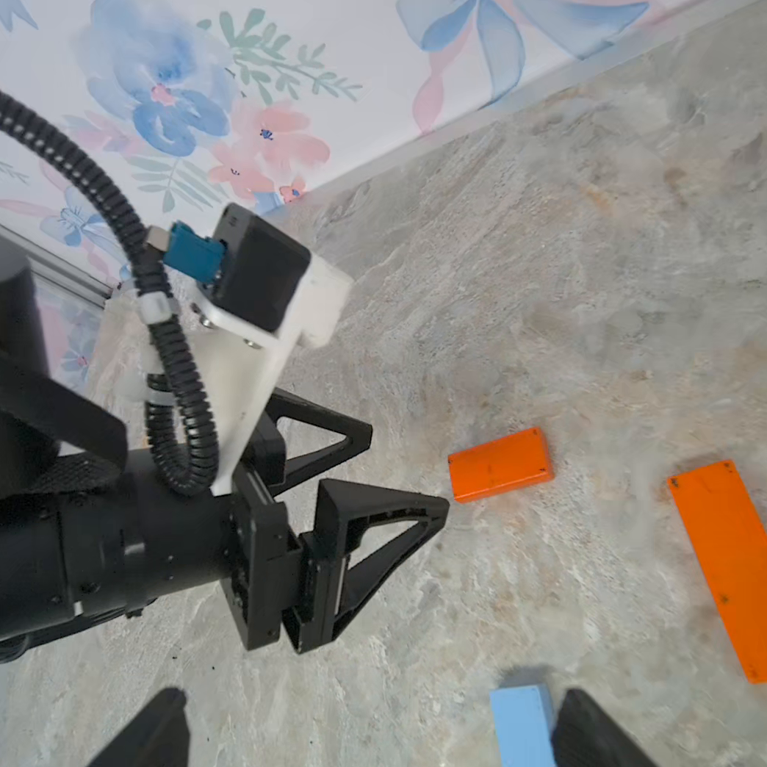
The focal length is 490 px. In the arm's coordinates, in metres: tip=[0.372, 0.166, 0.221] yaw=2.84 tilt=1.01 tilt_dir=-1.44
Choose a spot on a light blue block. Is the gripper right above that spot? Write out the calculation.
Light blue block: at (523, 749)
Where the gripper would land: (606, 686)
Error right in the image ≈ -0.041 m
Error up in the image ≈ -0.029 m
Image right, in the arm's axes = (cos(yaw), sin(yaw)) = (cos(2.84), sin(2.84)) = (-0.955, 0.297)
Image up, in the arm's axes = (-sin(yaw), cos(yaw)) = (-0.297, -0.955)
Move = error right × image right + error up × image up = -0.041 × (-0.955, 0.297) + (-0.029) × (-0.297, -0.955) = (0.048, 0.016) m
Target = tip + move = (0.372, 0.166) + (0.048, 0.016) = (0.420, 0.182) m
Length of the move = √(0.048² + 0.016²) = 0.051 m
Lined up (within 0.02 m)? 0.051 ≥ 0.02, so no
